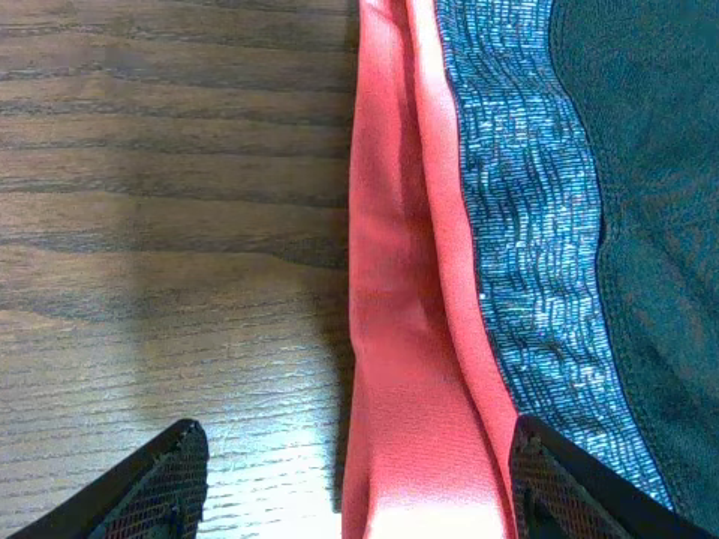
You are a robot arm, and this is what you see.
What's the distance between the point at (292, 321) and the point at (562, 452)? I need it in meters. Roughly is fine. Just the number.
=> 0.09
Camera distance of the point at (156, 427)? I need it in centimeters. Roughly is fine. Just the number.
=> 14
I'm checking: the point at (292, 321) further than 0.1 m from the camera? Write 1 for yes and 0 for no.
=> 1
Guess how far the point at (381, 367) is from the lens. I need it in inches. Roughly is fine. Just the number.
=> 5
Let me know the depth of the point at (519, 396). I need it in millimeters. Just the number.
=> 132
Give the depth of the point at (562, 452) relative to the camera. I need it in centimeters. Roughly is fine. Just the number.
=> 8
